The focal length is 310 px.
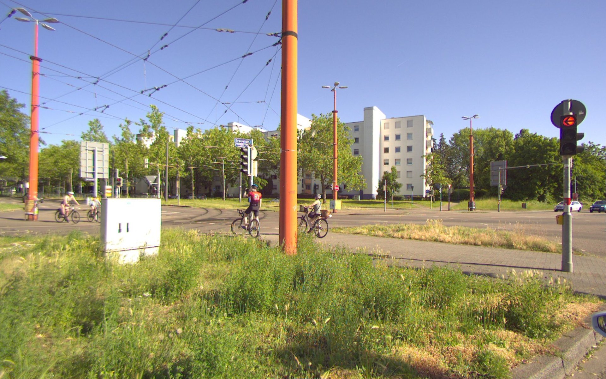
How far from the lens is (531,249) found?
8857 millimetres

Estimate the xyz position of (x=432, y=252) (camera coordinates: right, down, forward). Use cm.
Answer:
(339, 155, 826)

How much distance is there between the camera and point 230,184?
248 feet

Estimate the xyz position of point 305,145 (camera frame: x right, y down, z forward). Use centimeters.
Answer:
(-7, -776, 5380)

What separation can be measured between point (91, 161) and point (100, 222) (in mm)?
28173

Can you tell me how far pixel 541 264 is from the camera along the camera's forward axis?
22.5ft

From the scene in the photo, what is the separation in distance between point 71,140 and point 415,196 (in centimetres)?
7097

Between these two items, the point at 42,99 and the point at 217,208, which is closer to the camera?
the point at 42,99

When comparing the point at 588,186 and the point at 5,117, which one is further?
the point at 588,186

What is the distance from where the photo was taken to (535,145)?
57.2 metres

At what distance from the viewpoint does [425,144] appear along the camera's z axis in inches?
2919

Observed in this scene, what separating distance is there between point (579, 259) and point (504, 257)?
1.83m

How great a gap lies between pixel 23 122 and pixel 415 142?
79945 millimetres

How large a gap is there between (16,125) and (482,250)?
75955 mm

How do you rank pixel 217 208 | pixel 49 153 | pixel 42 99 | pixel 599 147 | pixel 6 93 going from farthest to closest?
pixel 599 147
pixel 49 153
pixel 6 93
pixel 217 208
pixel 42 99

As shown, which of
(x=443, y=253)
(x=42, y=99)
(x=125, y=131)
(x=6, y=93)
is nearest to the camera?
(x=443, y=253)

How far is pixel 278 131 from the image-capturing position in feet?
25.0

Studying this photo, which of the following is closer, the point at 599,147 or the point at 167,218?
the point at 167,218

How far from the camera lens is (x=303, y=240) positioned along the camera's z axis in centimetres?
687

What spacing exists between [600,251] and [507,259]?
3688 mm

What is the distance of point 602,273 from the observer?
6.28 m

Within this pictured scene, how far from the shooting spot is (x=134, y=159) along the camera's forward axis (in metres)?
70.6

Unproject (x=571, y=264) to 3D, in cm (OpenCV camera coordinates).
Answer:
(598, 157, 700)
